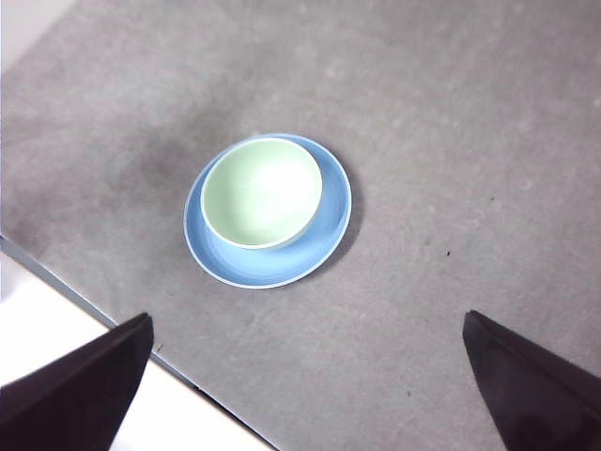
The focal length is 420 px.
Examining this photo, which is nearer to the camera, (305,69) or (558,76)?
(558,76)

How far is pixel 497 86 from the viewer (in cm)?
52.9

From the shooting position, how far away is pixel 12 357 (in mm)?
495

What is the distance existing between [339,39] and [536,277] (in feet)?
1.342

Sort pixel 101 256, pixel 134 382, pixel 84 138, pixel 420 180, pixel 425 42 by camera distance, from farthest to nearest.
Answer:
pixel 84 138 → pixel 425 42 → pixel 101 256 → pixel 420 180 → pixel 134 382

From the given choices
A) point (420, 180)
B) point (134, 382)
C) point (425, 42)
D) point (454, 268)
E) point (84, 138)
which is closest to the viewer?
point (134, 382)

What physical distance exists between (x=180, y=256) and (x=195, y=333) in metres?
0.097

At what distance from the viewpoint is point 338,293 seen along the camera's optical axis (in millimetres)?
455

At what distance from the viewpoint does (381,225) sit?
47.9cm

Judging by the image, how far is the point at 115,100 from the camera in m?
0.637

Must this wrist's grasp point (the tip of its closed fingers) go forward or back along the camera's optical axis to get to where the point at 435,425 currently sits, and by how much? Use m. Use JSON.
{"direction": "forward", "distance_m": 0.267}

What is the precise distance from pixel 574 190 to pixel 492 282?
0.139 metres

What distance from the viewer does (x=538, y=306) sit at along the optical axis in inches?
16.37

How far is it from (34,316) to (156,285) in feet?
0.514

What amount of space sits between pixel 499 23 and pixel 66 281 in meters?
0.650

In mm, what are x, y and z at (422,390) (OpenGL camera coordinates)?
(108, -158, -404)

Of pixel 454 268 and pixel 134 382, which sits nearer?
pixel 134 382

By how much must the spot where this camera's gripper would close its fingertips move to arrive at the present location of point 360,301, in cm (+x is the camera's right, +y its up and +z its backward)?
(5.4, -5.2, -32.4)

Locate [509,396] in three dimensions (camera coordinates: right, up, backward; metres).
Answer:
(0.047, -0.040, -0.099)

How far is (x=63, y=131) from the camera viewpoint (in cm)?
62.9

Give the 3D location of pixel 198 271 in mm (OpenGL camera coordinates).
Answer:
(-129, -55, -499)

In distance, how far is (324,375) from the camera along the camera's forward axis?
425mm

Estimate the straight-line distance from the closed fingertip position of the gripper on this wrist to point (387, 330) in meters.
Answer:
0.328

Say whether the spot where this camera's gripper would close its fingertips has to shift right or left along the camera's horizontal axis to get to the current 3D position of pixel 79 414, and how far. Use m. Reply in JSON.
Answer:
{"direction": "left", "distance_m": 0.049}

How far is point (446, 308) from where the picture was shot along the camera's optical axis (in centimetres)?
43.0

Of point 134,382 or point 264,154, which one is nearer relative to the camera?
point 134,382

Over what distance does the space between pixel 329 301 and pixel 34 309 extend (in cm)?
36.1
